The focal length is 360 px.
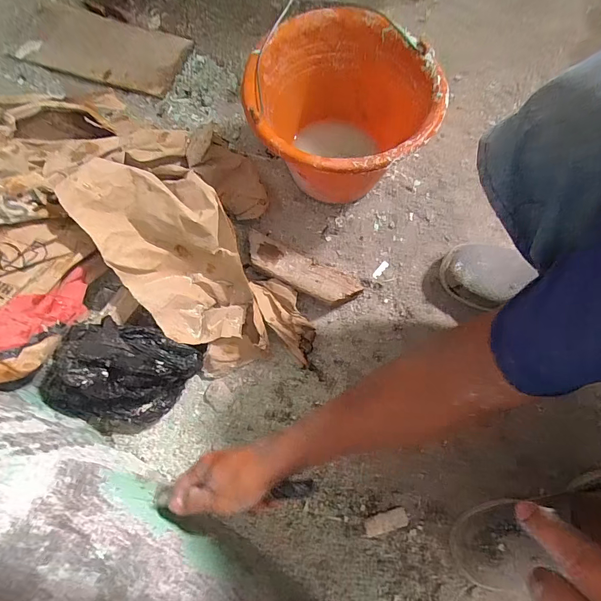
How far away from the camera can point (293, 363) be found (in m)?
0.537

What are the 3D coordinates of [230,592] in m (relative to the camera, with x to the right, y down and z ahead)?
(-0.070, 0.293, 0.358)

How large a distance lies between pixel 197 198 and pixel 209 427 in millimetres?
318

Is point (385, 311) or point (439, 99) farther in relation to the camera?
point (385, 311)

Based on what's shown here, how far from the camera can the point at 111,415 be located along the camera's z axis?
492 millimetres

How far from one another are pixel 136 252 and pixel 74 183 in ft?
0.331

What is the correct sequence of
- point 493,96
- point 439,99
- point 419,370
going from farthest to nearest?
1. point 493,96
2. point 439,99
3. point 419,370

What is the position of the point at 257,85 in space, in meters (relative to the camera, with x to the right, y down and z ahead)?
(-0.055, -0.274, 0.465)

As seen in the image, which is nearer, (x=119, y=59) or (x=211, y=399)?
(x=211, y=399)

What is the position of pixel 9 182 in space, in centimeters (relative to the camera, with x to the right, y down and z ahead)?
(-31.8, -12.9, 40.4)

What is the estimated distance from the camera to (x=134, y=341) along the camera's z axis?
461 mm

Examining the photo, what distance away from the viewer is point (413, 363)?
0.327 meters

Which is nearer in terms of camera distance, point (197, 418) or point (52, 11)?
point (197, 418)

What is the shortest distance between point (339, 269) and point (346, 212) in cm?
9.9

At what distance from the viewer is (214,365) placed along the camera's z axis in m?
0.522

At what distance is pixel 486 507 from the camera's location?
0.476m

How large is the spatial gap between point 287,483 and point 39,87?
79.7 centimetres

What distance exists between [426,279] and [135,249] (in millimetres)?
423

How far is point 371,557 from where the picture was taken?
474 millimetres

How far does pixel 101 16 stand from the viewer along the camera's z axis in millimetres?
702

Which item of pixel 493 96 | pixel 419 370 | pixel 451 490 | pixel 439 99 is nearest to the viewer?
pixel 419 370

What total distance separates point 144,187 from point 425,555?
0.601 m

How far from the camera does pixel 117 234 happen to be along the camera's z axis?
45.9 cm
